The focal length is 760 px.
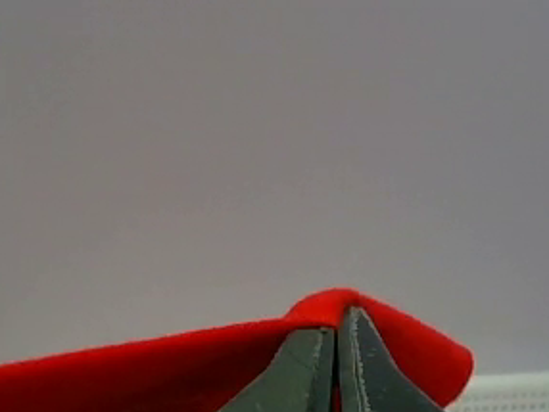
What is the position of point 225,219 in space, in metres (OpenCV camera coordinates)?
(-0.049, 0.014, 0.790)

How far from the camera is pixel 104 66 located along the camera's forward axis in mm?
725

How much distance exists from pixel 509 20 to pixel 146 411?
59.1 cm

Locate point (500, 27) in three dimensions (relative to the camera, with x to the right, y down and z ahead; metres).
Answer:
(0.204, -0.162, 0.673)

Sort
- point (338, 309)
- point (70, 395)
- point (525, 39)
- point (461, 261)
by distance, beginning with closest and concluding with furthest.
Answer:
1. point (338, 309)
2. point (70, 395)
3. point (525, 39)
4. point (461, 261)

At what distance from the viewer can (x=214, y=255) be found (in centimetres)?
81.2

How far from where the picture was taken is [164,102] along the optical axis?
737 mm

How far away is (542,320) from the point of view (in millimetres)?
816

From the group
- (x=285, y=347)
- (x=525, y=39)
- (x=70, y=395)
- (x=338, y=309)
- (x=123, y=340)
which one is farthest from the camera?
(x=123, y=340)

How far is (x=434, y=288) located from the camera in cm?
80.7

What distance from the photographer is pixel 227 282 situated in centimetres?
82.7

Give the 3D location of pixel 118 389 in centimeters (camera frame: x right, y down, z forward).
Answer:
(-3.5, 4.2, 17.4)

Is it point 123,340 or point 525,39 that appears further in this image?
point 123,340

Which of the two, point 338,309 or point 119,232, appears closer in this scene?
point 338,309

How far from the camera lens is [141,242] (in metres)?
0.812

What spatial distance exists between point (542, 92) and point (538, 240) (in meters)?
0.162

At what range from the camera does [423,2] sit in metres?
0.671

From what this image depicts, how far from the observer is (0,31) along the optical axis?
719mm

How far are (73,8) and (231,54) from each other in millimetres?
145

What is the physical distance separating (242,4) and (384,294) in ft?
1.113

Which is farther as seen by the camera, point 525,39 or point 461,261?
point 461,261

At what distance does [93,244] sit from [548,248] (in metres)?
0.481

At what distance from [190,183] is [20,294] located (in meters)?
0.245
